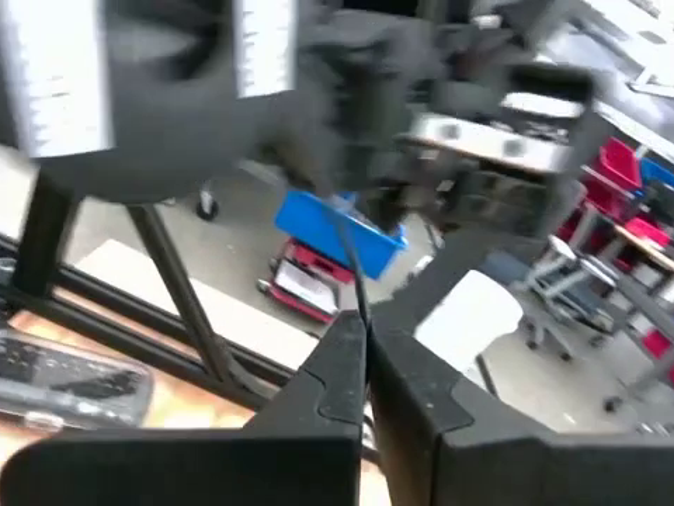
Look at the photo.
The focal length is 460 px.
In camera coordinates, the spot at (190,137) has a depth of 0.076 meters.
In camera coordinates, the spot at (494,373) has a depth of 2.699 meters.
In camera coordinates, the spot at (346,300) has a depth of 2.403 meters.
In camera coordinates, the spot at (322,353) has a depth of 0.082 meters.
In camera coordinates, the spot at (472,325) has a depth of 1.662 meters.
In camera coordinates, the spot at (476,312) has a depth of 1.635 meters.
